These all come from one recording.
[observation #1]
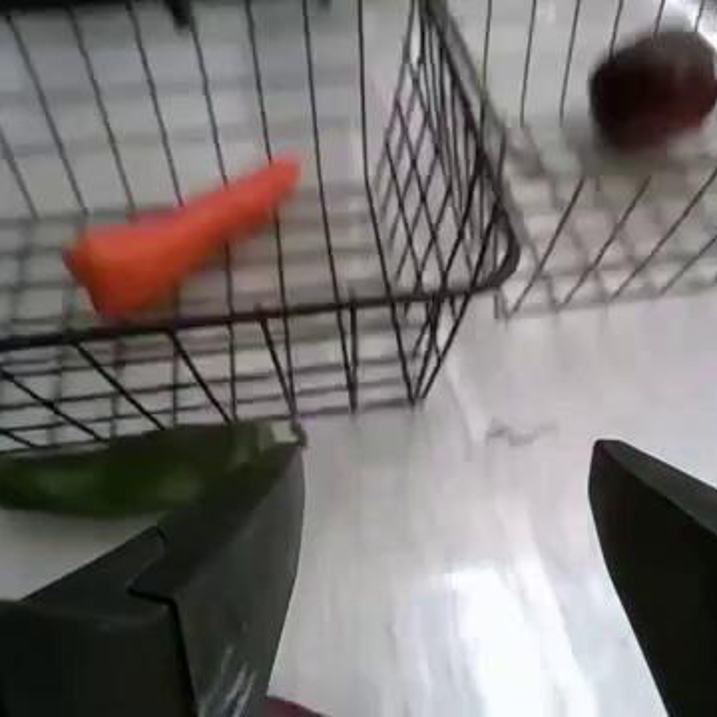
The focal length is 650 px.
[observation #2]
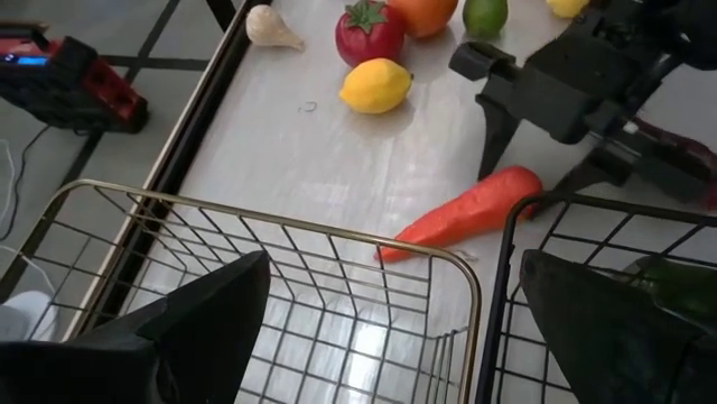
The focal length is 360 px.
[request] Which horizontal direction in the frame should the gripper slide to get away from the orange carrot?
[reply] left
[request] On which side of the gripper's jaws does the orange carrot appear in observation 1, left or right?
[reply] left
